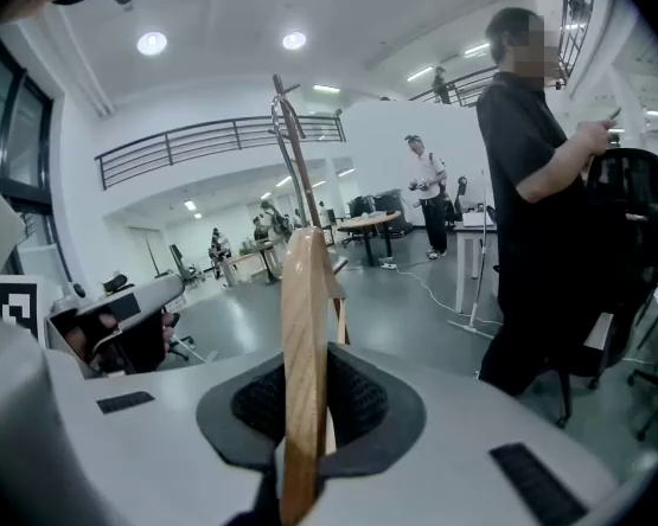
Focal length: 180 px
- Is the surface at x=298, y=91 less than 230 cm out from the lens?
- no
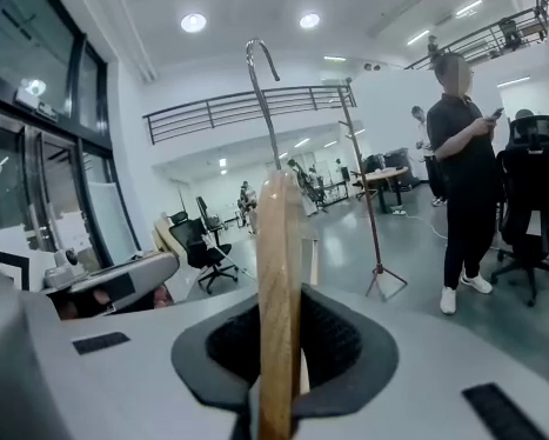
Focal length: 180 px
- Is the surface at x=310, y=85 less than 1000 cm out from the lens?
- yes
